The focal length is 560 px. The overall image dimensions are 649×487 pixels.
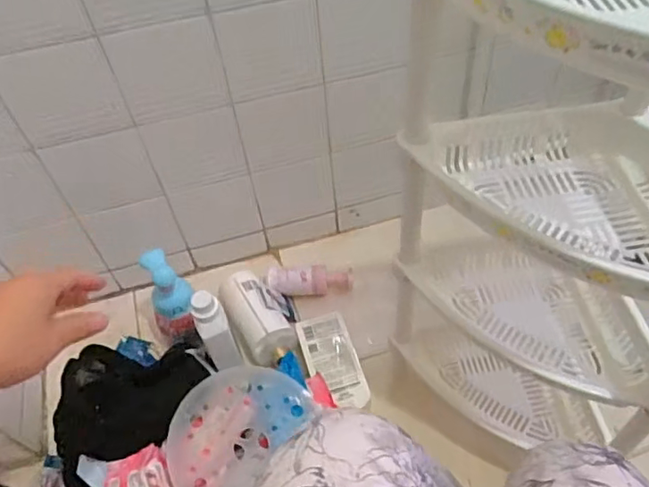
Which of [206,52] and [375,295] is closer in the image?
[206,52]

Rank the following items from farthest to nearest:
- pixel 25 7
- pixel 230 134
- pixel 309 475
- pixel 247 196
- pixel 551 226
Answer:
pixel 247 196 > pixel 230 134 > pixel 25 7 > pixel 551 226 > pixel 309 475

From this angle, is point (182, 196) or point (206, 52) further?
point (182, 196)

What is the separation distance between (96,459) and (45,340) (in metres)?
0.54

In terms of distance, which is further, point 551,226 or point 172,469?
point 172,469

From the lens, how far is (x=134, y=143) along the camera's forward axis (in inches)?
36.85

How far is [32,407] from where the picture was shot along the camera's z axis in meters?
0.97

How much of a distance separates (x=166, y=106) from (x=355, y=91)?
0.32 metres

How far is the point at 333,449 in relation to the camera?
1.219 ft

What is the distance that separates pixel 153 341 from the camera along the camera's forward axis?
110.0cm

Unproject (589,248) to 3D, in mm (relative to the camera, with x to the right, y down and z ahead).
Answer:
(268, 5, 549)

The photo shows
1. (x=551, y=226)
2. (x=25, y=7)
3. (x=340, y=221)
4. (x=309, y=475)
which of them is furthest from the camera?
(x=340, y=221)

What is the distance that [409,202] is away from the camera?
66.0cm

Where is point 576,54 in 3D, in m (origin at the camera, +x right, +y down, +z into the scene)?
(0.173, -0.130, 0.376)

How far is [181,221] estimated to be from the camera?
3.577ft

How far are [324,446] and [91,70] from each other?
68.5 centimetres

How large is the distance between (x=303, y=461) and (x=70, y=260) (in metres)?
0.86

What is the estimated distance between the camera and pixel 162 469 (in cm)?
79.5

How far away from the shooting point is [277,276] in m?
1.11

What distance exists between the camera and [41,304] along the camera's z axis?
1.298ft

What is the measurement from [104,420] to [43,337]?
1.745 feet

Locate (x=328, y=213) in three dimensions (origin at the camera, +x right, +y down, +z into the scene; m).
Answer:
(0.010, -0.065, 1.187)

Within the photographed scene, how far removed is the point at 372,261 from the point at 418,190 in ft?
2.02
